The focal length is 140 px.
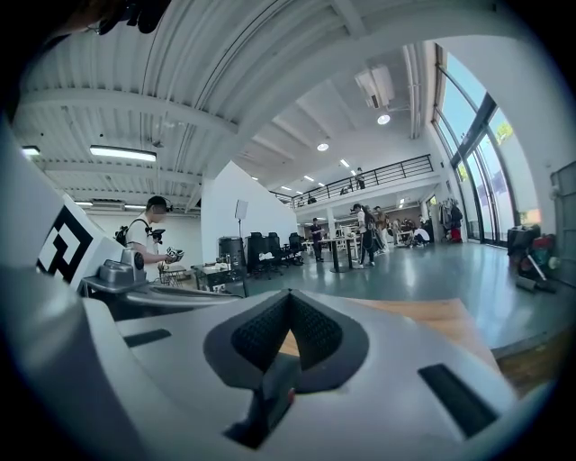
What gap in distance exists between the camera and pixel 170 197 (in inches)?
147.98

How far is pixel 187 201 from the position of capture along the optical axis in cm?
418.2

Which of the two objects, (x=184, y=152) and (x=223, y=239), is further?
(x=223, y=239)

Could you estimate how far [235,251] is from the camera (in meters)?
3.166

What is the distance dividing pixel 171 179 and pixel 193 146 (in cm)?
130.4

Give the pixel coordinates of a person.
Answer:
(148, 237)

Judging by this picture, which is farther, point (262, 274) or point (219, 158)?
point (262, 274)

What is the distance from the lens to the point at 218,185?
3214 mm

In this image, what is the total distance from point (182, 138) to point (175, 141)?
18.9 centimetres

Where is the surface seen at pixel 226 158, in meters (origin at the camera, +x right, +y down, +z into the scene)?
(-1.189, -1.235, 2.208)

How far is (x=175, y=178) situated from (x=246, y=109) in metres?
2.530

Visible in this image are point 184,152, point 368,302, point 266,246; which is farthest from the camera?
point 266,246

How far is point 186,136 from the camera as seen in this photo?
1.684 metres

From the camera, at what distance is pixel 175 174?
2.613m

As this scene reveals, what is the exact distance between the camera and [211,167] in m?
2.545

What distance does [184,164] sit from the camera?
240.3 cm

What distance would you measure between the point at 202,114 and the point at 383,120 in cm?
588.8

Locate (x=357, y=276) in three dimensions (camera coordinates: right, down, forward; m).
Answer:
(1.302, 0.991, 2.426)
